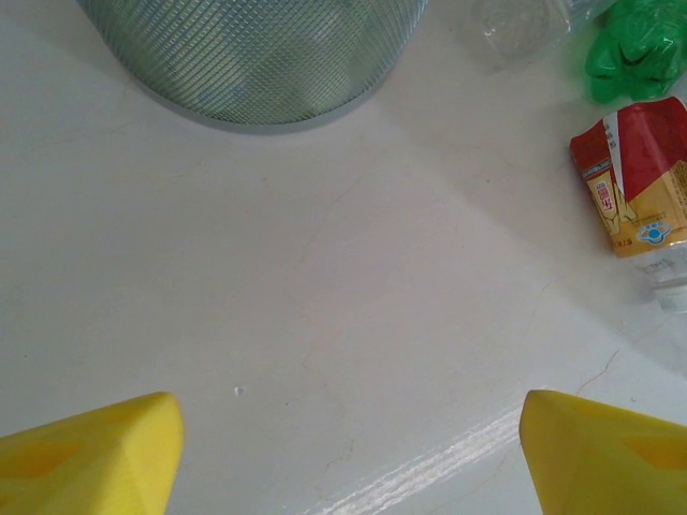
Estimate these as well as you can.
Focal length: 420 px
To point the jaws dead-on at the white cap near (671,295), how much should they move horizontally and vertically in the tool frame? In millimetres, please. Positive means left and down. -204, 65
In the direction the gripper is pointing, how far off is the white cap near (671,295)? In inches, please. 6.3
